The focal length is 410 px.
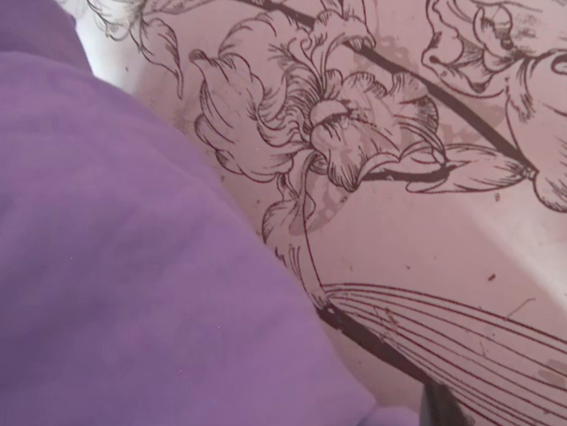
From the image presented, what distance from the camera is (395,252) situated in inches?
5.98

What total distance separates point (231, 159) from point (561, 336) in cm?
14.0

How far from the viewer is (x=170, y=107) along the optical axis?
0.196 m

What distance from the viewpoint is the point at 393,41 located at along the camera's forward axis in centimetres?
14.6

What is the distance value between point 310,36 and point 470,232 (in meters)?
0.094

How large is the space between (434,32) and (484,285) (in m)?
0.086

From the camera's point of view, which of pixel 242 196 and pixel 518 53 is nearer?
pixel 518 53

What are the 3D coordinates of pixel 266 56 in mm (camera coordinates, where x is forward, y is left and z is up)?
(172, 6, 61)

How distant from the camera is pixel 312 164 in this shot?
0.543 ft

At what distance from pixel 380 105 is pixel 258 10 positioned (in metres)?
0.065

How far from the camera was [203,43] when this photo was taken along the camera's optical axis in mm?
186

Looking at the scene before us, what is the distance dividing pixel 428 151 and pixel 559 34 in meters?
0.057

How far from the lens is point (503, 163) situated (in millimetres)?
131

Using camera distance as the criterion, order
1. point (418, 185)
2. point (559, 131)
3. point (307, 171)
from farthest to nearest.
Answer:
point (307, 171), point (418, 185), point (559, 131)

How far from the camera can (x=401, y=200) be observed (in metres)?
0.149

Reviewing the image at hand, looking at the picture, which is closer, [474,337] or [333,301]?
[474,337]

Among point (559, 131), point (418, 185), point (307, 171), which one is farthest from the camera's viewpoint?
point (307, 171)

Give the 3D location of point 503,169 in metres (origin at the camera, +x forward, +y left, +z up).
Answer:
(0.131, -0.076, 0.014)

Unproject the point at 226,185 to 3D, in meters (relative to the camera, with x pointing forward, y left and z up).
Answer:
(0.185, 0.022, 0.012)

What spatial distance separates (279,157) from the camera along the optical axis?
0.566ft

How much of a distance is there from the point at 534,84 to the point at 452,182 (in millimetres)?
42

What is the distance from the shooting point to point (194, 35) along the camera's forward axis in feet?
0.616
